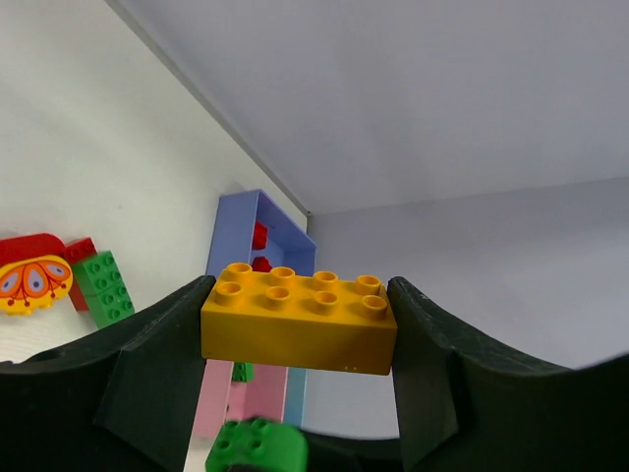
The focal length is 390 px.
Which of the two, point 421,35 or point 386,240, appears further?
point 386,240

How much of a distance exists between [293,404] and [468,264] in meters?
0.438

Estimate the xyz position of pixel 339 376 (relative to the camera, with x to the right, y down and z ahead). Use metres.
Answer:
(0.059, 0.276, 0.791)

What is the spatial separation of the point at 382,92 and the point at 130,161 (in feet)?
1.239

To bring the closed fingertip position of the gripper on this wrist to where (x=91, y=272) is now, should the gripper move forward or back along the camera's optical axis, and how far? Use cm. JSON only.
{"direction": "forward", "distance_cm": 19.1}

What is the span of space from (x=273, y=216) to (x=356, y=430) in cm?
44.5

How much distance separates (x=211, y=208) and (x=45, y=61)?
267 mm

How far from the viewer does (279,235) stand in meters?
0.700

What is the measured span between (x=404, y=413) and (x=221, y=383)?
0.392 metres

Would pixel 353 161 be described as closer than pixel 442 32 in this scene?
No

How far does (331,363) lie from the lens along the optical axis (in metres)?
0.124

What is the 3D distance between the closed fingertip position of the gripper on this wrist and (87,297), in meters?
0.283

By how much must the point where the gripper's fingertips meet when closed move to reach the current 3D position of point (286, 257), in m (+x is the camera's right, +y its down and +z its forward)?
(-0.042, 0.013, 0.610)

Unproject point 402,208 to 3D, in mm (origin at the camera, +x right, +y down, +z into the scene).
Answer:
(209, -75, 877)

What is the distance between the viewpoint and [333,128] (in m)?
0.670

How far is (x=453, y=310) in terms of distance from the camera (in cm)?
75.4

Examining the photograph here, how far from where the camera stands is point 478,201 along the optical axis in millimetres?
817

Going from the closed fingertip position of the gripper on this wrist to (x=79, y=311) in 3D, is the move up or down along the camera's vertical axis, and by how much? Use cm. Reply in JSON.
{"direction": "down", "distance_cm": 4.9}

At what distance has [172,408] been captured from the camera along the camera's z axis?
0.104 meters

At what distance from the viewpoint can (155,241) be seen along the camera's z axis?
1.519ft

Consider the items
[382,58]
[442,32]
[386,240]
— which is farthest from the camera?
[386,240]

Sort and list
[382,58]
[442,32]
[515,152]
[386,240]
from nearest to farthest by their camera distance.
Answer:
[442,32], [382,58], [515,152], [386,240]

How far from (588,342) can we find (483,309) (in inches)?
6.80

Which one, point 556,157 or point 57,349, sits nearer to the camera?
point 57,349

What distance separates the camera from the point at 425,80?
560 millimetres

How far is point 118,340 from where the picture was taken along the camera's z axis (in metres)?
0.085

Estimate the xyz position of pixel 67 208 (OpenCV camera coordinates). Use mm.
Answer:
(-233, -32, 364)
